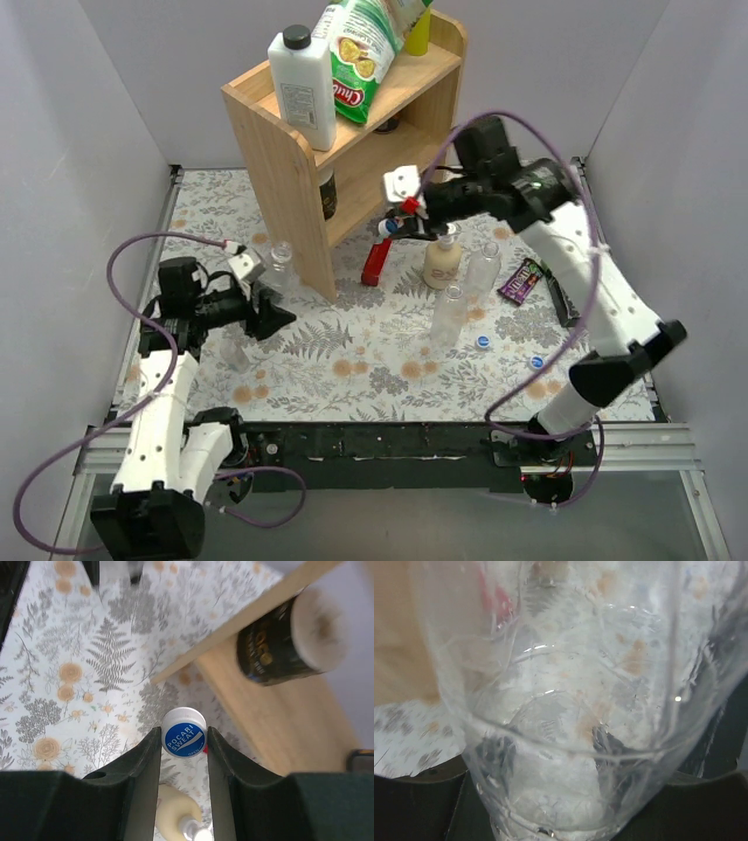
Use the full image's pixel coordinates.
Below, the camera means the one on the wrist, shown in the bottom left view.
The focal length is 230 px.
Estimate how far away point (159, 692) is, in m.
0.506
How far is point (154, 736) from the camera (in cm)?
12.3
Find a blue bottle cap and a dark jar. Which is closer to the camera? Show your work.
Blue bottle cap: at (183, 733), depth ≈ 13.9 cm
Dark jar: at (280, 642), depth ≈ 25.9 cm
Compare the depths: 13.9 < 25.9
Closer: blue bottle cap
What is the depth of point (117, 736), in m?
0.460
